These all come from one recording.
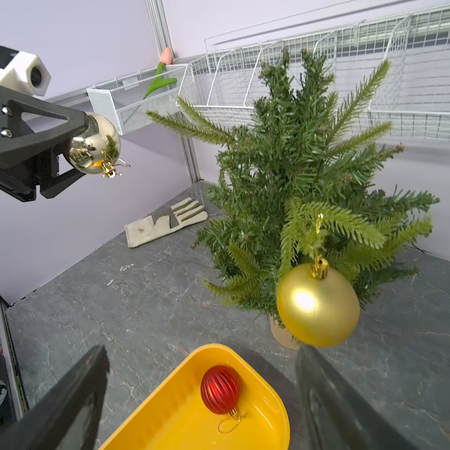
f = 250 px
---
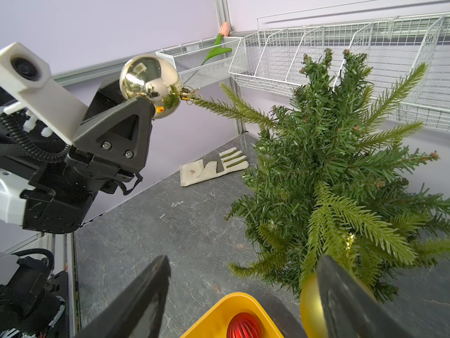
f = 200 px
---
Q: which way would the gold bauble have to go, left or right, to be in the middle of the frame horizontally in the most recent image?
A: Left
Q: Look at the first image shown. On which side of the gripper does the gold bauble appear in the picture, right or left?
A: Right
